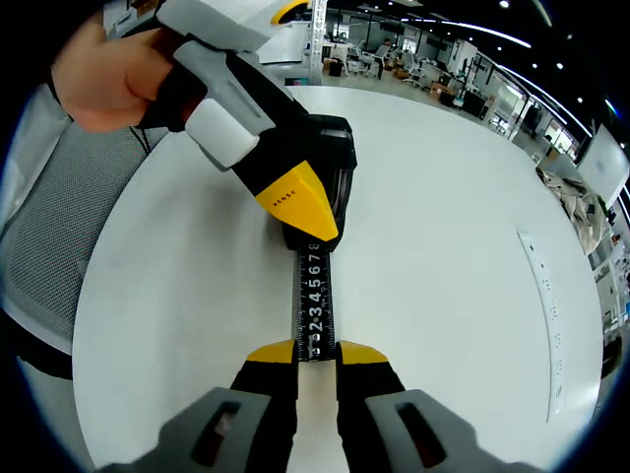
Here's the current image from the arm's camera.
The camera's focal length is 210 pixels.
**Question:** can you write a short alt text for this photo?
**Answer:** a wide-angle view of a handheld device and a black numbered strip on a white table in an office.

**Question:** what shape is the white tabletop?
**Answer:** rounded, with a curved edge

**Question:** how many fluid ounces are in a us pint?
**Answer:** there are 16 us fluid ounces in a us pint.

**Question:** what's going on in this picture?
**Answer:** a hand is holding a grey, black and yellow gripper-like device over a white table, with a black numbered strip running between it and another pair of yellow-tipped jaws, in an open office.

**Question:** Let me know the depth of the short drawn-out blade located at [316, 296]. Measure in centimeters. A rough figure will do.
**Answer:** 12 cm

